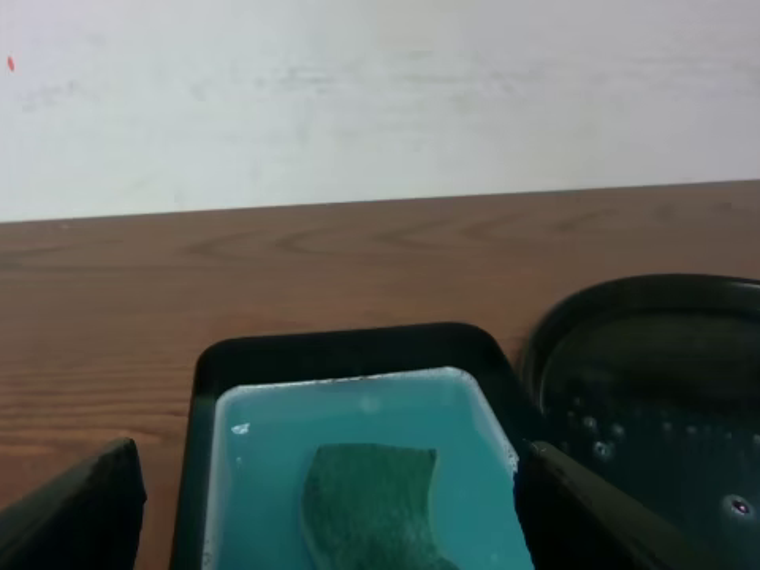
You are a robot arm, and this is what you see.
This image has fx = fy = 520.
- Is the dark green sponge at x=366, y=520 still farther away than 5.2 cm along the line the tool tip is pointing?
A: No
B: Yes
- B
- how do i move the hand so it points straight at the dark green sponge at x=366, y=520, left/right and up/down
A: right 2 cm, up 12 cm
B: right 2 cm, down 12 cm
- B
